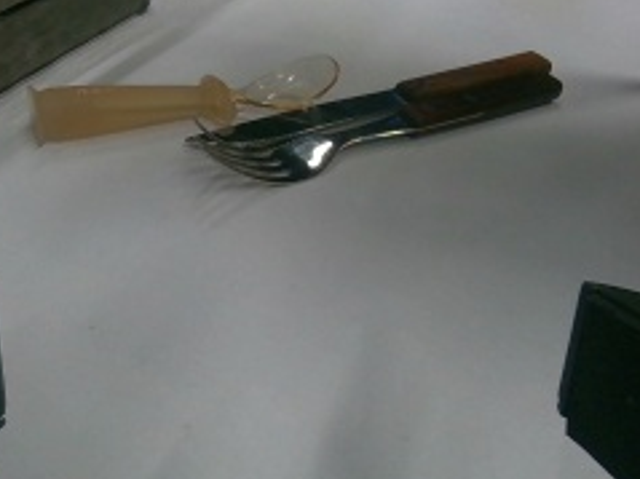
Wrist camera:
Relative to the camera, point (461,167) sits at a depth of 0.252 m.
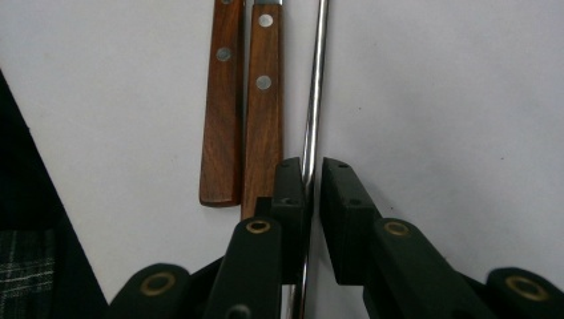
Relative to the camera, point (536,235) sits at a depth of 0.103 m.
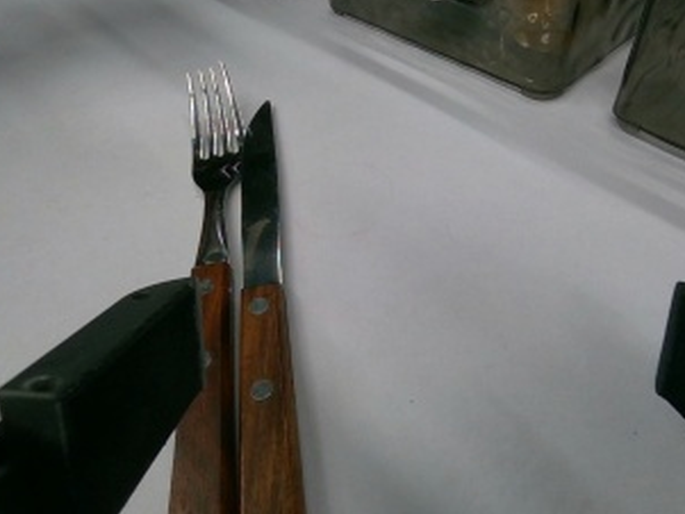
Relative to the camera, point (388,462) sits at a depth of 0.124 m.
